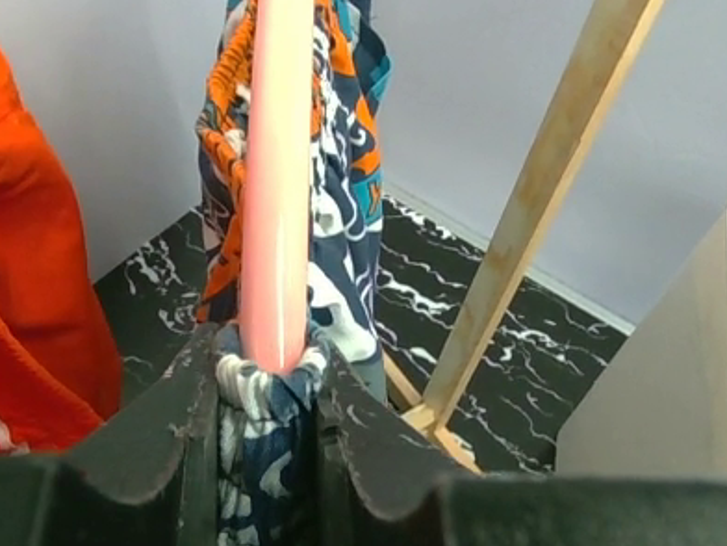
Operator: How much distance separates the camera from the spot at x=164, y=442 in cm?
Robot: 8.7 cm
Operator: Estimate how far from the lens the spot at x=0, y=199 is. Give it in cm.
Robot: 26.9 cm
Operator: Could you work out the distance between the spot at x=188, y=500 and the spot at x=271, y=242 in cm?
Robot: 5.3 cm
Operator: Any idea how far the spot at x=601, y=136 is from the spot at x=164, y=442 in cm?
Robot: 64.7 cm
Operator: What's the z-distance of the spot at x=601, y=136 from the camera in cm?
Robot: 67.2 cm
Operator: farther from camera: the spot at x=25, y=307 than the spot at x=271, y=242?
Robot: yes
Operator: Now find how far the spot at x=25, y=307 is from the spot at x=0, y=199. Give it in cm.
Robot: 5.3 cm
